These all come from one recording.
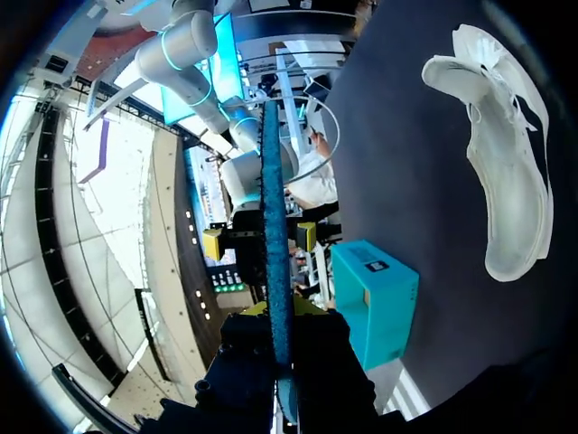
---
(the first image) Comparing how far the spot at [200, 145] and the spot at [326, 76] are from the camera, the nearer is the spot at [326, 76].
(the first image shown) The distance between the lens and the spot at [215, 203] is 6.41m.
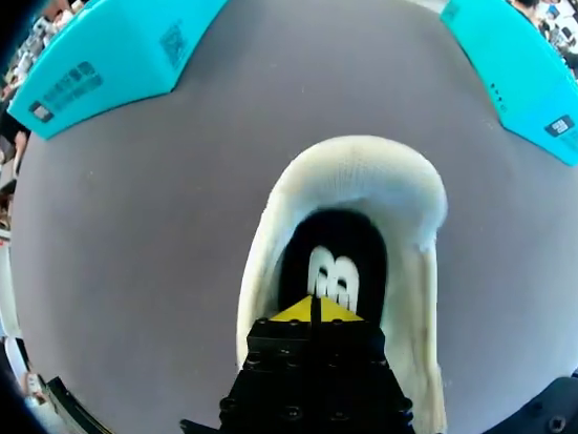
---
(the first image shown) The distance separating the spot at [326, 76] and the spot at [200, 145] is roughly 5.23m.
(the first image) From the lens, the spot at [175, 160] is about 5.38m away.
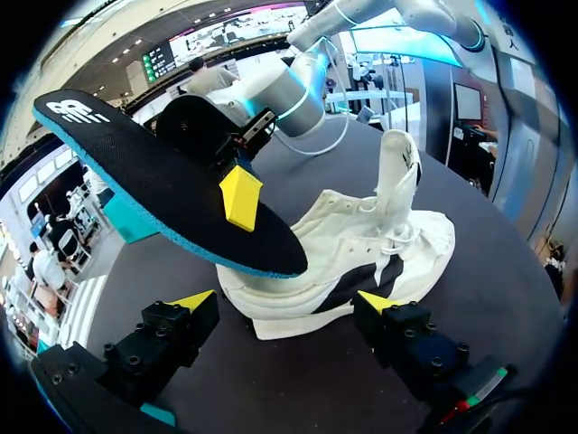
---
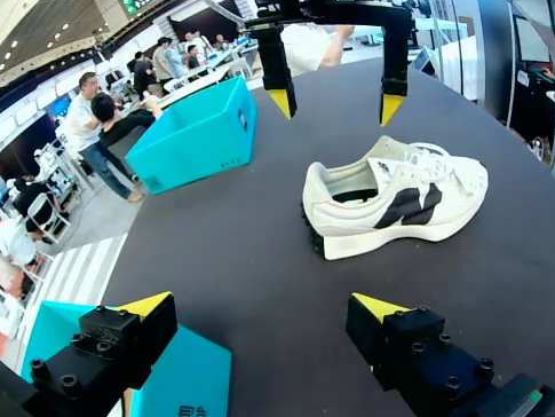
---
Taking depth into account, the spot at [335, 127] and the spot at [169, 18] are 7.95m apart.
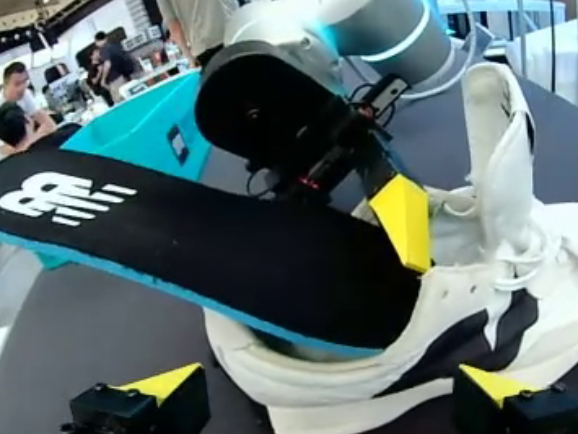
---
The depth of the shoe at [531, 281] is 0.14m.
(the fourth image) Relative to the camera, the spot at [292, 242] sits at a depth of 0.36m.
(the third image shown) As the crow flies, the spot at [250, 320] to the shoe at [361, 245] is 0.17m.
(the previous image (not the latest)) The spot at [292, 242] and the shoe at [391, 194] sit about 0.17m from each other.
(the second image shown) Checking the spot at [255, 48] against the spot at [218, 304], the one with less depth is the spot at [218, 304].
